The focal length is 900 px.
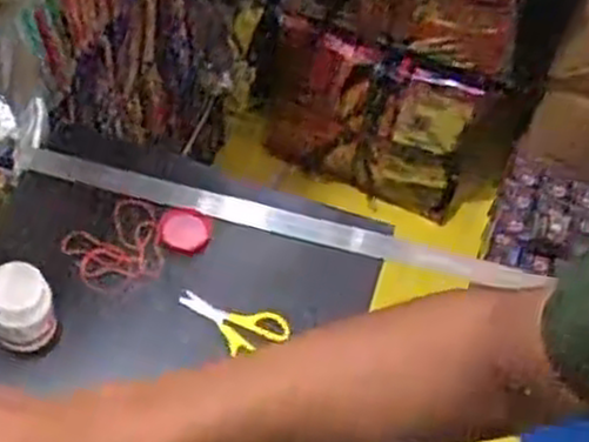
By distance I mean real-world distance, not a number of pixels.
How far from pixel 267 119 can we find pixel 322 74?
187mm

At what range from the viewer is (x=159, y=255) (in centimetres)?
92.6

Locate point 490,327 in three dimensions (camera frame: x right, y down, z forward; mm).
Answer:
(97, 53, 451)

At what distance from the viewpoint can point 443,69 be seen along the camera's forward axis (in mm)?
1579

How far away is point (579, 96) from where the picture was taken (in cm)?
164.7

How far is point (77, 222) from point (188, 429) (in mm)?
659

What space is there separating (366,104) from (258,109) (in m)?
0.28

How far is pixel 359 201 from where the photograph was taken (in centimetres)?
190.6

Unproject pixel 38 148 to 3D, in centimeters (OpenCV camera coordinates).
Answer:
(-28.1, -8.0, 97.7)

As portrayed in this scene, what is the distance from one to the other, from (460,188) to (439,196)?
5.0 centimetres

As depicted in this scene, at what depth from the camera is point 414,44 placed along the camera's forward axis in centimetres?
158.1

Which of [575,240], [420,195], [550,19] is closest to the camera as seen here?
[550,19]

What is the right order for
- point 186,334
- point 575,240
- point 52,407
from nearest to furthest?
point 52,407 < point 186,334 < point 575,240

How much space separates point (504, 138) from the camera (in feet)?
5.70

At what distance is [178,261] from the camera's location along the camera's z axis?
929mm

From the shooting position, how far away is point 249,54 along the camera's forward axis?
1.74m

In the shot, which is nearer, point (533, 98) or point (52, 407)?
point (52, 407)

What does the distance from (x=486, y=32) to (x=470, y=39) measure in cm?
2.9

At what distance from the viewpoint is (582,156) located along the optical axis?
177.1cm

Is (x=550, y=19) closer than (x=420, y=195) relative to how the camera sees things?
Yes

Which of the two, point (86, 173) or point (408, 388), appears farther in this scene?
point (86, 173)

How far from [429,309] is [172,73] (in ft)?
3.51

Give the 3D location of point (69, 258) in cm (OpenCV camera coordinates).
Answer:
(-22.8, 3.7, 90.2)
